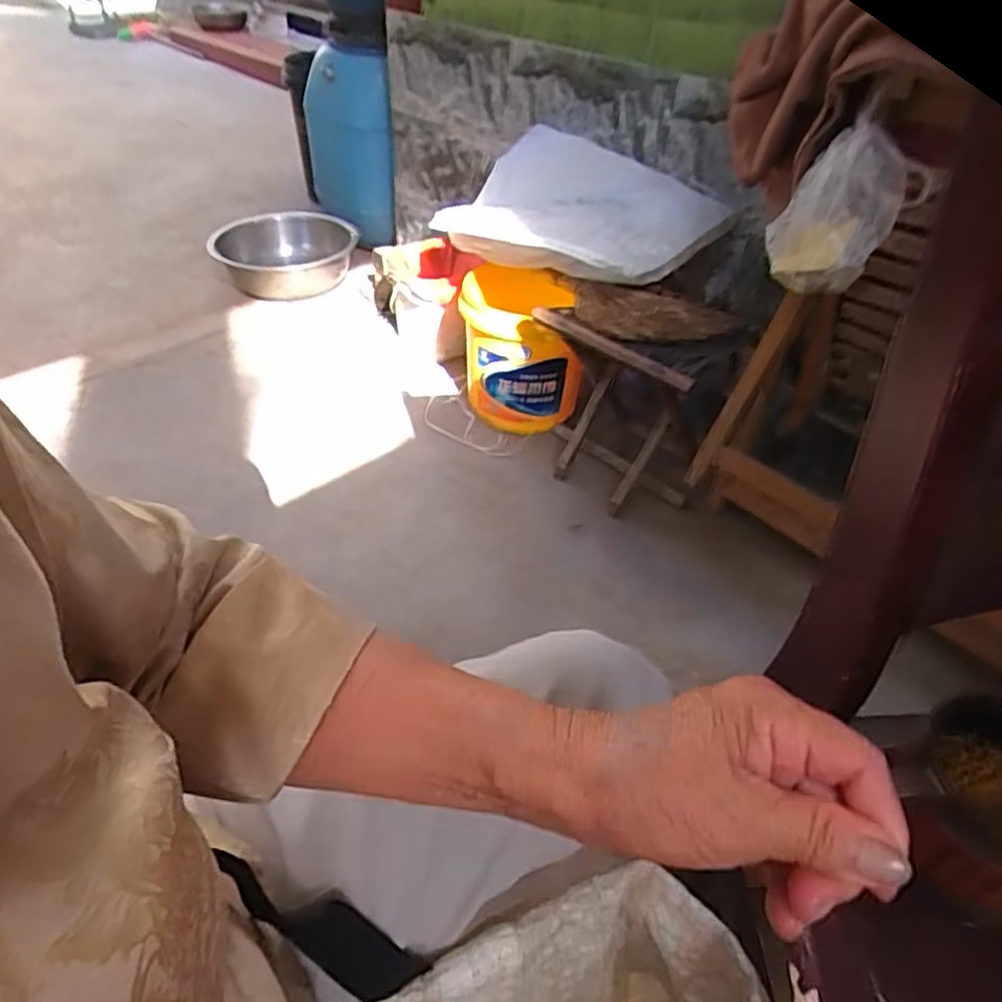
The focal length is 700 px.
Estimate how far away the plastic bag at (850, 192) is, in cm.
84.0
